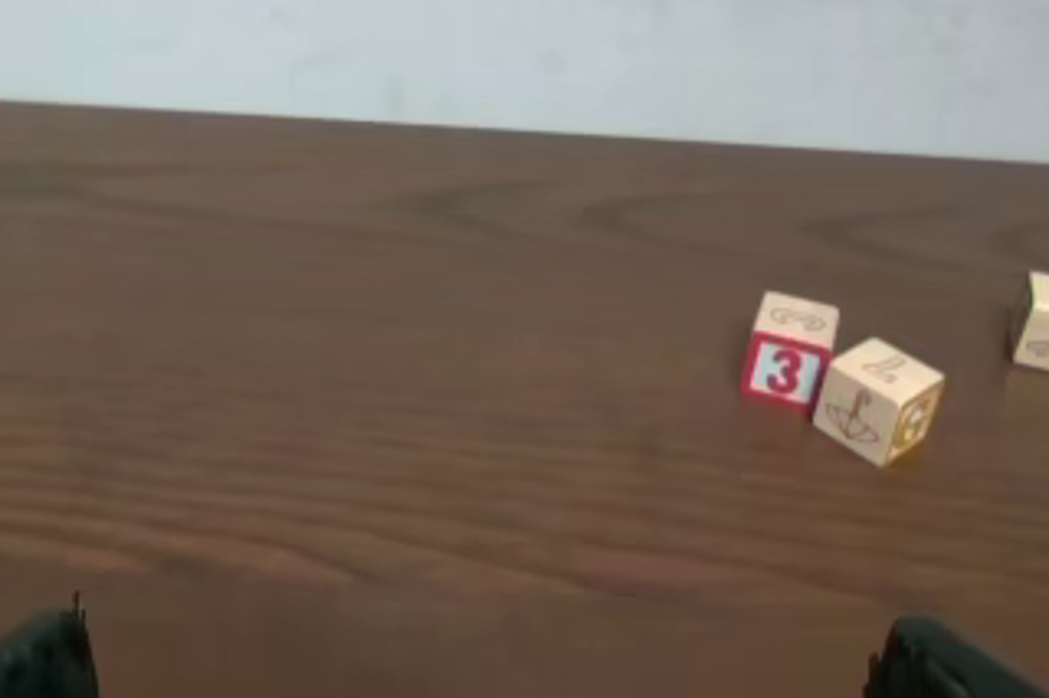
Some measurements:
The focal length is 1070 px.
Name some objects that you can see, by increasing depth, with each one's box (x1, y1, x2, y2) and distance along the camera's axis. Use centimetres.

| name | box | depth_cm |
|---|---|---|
| wooden letter block | [813, 341, 944, 465] | 37.0 |
| wooden letter block | [744, 292, 839, 410] | 39.4 |

